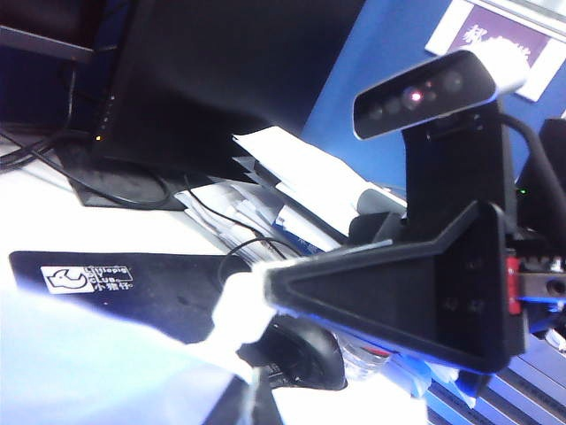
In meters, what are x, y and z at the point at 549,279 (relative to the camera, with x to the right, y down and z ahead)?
(0.090, 0.023, 0.140)

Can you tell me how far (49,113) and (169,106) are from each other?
0.625ft

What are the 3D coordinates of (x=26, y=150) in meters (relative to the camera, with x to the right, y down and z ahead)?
(-0.287, -0.069, 0.437)

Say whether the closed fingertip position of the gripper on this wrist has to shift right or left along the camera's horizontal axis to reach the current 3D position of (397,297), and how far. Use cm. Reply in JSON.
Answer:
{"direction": "right", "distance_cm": 4.7}

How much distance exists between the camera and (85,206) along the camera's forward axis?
0.44m

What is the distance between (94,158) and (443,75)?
48.1 cm

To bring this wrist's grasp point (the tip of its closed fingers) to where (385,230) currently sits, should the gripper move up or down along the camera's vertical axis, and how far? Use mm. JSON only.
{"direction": "up", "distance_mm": 31}

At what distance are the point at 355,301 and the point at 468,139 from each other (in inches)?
3.55

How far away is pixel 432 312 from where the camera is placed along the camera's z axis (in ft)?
0.49

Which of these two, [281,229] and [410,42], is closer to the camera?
[281,229]

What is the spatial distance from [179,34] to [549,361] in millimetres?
719

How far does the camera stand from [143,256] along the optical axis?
0.41 meters

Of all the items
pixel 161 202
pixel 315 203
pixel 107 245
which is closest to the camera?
pixel 107 245

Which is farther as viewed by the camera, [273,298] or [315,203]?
[315,203]

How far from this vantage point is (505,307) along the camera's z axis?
0.14 m

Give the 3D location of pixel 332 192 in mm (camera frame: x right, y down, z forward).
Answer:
(53, -26, 500)

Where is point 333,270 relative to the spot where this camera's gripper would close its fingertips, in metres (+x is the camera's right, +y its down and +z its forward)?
(0.023, -0.020, 0.034)

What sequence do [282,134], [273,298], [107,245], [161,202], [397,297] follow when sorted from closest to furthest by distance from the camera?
[273,298] < [397,297] < [107,245] < [161,202] < [282,134]

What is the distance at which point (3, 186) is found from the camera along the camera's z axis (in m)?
0.40

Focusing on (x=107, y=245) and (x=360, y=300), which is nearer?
(x=360, y=300)

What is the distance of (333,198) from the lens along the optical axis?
1.598 ft

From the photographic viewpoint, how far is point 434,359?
139 millimetres

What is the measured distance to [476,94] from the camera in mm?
157

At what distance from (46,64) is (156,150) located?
0.571 feet

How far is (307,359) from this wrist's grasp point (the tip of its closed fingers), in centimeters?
27.6

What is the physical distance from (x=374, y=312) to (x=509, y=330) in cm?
4.6

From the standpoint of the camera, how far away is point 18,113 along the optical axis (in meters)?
0.53
